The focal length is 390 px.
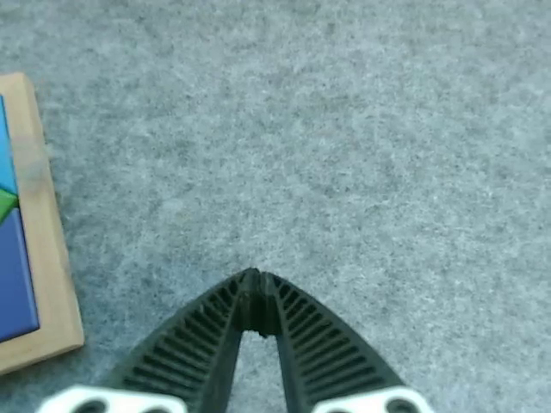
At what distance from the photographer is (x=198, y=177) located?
0.542 ft

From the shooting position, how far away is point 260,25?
0.19 meters

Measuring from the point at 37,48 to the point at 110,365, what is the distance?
148 mm

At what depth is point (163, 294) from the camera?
149mm

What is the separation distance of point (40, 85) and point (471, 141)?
19.7cm

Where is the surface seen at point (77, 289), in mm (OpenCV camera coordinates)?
(-79, 31, 148)

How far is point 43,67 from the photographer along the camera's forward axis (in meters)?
0.18

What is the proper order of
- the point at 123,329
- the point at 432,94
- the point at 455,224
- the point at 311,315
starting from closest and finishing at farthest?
the point at 311,315
the point at 123,329
the point at 455,224
the point at 432,94

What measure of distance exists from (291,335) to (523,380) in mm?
108

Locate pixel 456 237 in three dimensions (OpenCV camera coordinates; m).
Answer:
(0.072, 0.013, 0.164)

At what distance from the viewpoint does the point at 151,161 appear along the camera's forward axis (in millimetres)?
167

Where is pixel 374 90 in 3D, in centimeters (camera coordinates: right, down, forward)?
(4.2, -5.5, 18.5)

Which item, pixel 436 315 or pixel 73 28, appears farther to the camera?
pixel 73 28

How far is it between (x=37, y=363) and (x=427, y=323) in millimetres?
145

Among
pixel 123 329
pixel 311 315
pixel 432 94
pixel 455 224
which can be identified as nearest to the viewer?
pixel 311 315

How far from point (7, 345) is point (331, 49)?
181 mm

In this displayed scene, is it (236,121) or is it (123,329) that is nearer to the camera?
(123,329)

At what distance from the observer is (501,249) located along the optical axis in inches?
6.41

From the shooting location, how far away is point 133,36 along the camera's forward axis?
0.614 feet

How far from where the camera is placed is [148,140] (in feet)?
0.56

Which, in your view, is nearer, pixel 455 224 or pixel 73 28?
pixel 455 224

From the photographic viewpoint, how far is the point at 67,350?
0.14 m

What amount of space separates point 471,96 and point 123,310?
180mm
